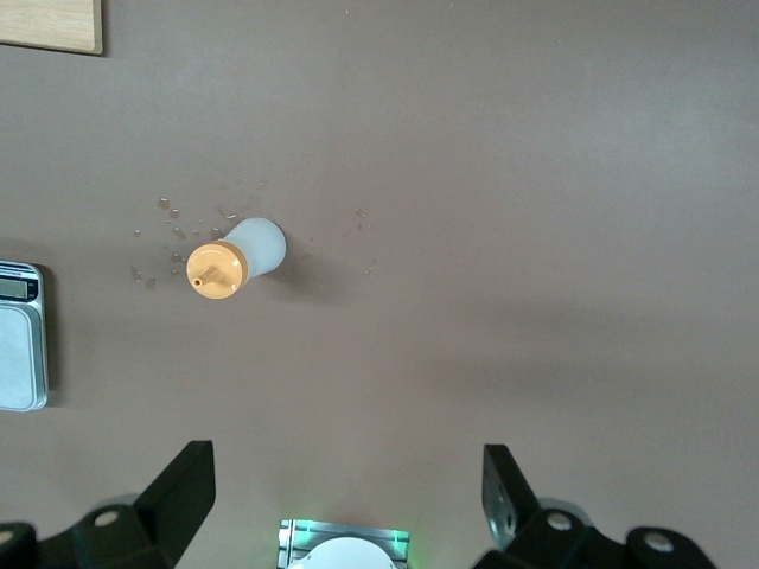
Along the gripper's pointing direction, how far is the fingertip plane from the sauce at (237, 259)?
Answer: Approx. 0.273 m
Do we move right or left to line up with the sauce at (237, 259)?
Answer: Left
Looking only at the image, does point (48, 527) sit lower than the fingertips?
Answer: Yes
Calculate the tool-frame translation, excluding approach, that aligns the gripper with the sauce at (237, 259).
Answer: Left by 0.121 m, then up by 0.054 m
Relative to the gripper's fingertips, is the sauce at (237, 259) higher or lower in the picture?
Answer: Higher
